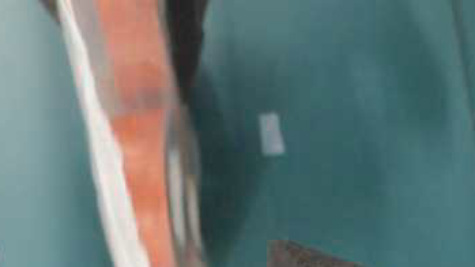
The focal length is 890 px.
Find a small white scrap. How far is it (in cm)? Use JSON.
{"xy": [272, 134], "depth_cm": 39.0}
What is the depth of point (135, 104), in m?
0.293
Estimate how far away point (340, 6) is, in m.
0.394
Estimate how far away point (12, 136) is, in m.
0.408
